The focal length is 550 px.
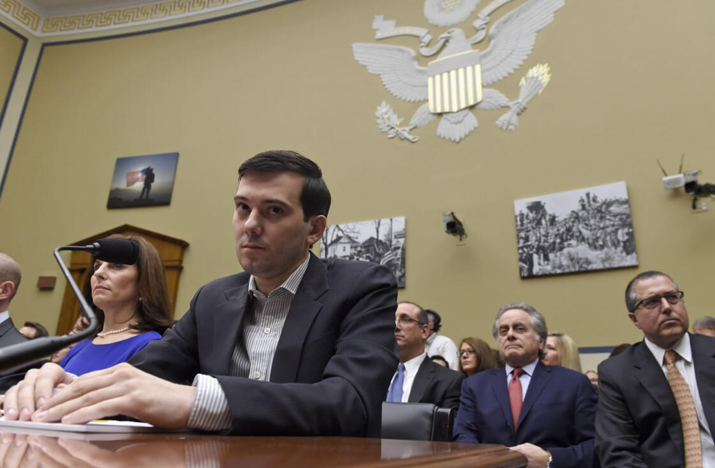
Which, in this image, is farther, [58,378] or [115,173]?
[115,173]

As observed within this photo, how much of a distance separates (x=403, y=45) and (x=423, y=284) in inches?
133

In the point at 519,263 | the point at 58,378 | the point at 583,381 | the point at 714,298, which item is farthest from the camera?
the point at 519,263

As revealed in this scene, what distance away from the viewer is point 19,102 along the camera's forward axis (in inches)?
366

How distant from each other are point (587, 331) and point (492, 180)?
2.01 meters

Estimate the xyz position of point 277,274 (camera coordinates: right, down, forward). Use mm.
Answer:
(-227, 115, 1566)

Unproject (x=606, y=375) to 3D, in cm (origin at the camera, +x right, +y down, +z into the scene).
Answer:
(121, 69, 273)

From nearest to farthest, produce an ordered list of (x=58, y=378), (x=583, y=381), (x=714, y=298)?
(x=58, y=378), (x=583, y=381), (x=714, y=298)

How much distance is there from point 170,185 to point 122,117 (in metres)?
1.74

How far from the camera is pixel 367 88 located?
25.2 feet

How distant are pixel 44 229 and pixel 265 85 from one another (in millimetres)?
4153

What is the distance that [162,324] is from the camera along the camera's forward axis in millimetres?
2463

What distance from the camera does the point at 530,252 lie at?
604 centimetres

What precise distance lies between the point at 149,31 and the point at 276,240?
927cm

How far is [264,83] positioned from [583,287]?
5.45 metres

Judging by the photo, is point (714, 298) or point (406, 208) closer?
point (714, 298)

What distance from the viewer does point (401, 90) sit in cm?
741

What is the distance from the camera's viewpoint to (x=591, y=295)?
563 centimetres

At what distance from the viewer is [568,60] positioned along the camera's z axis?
21.4ft

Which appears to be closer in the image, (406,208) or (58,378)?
(58,378)

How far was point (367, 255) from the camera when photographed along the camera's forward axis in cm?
687

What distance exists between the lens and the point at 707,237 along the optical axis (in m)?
5.35

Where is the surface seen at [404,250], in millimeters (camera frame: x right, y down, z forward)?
(567, 198, 6743)
